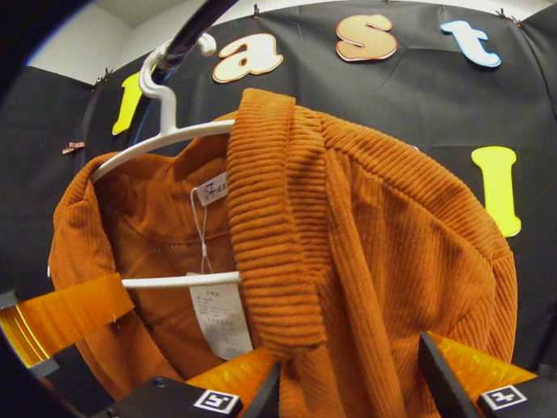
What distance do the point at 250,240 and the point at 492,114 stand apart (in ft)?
2.668

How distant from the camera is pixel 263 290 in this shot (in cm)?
8.7

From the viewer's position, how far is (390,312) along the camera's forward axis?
112mm

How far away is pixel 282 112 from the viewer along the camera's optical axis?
0.368ft

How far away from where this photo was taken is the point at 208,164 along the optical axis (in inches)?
6.56

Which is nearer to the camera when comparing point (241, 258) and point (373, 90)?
point (241, 258)

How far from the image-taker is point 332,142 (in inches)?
4.62

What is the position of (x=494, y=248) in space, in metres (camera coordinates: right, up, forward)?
(0.111, -0.023, 0.098)

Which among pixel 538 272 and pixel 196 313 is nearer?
pixel 196 313

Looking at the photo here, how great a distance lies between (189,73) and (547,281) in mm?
1475

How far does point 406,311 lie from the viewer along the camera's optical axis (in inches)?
4.29

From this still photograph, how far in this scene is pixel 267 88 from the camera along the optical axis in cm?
69.3

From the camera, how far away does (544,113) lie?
441mm

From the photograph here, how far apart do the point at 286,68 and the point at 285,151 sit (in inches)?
28.95

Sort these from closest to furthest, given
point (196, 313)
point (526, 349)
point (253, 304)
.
point (253, 304), point (196, 313), point (526, 349)

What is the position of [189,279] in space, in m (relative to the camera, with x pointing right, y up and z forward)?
(-0.050, -0.040, 0.127)

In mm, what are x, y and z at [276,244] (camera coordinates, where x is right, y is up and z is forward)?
(-1, -14, 91)

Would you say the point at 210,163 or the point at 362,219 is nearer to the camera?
the point at 362,219

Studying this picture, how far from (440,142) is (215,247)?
2.101ft

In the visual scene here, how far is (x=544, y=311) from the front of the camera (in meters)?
0.436

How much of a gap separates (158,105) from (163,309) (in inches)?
33.46

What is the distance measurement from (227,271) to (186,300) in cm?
6.2

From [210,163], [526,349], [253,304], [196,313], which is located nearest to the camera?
[253,304]
